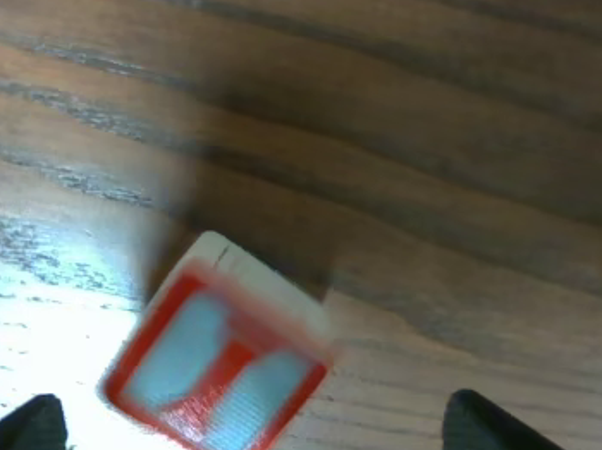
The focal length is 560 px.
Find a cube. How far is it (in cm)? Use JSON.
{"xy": [222, 364], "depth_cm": 9.4}
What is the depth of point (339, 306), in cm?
12.1
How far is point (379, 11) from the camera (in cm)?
10.8
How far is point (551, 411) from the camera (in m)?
0.125
